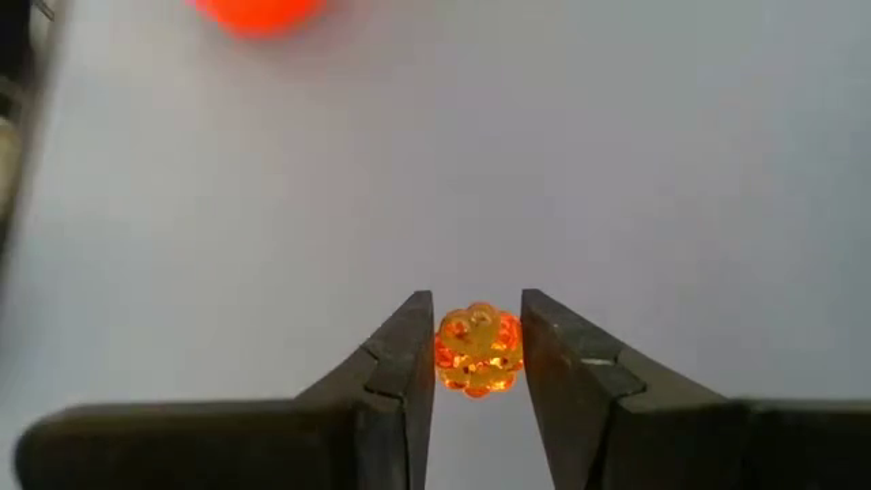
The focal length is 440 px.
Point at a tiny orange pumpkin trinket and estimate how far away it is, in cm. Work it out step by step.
Location: (477, 357)
Edges: (479, 302), (479, 396)
Apparent size = 396 - 302 = 94 px
Actual size ~ 2.2 cm
Distance = focal length * actual size / apparent size = 440 * 2.2 / 94 = 10.3 cm
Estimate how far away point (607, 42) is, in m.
0.196
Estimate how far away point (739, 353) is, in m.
0.145
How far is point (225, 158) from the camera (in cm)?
25.0
